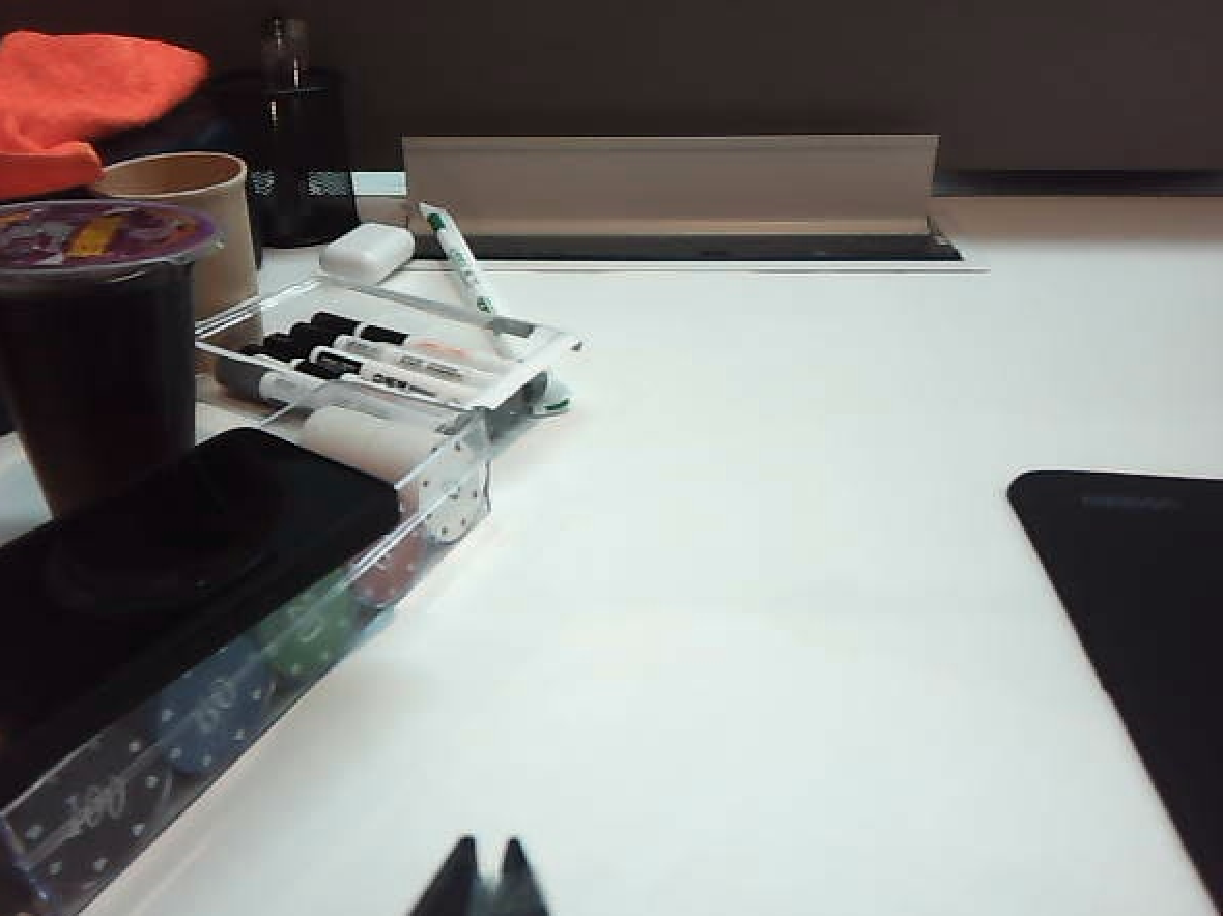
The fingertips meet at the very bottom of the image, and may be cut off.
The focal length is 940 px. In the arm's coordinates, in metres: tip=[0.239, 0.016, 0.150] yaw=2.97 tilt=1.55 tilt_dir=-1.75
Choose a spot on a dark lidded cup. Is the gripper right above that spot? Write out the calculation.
Dark lidded cup: at (86, 353)
Spot straight below the gripper: below the image
Error right in the image ≈ -0.147 m
Error up in the image ≈ 0.213 m
Image right, in the arm's axes = (cos(yaw), sin(yaw)) = (cos(2.97), sin(2.97)) = (-0.985, 0.171)
Image up, in the arm's axes = (-sin(yaw), cos(yaw)) = (-0.171, -0.985)
Move = error right × image right + error up × image up = -0.147 × (-0.985, 0.171) + 0.213 × (-0.171, -0.985) = (0.108, -0.235) m
Target = tip + move = (0.239, 0.016) + (0.108, -0.235) = (0.347, -0.219) m
Distance to move = √(0.108² + (-0.235)²) = 0.259 m
Lined up (within 0.02 m)? 0.259 ≥ 0.02, so no
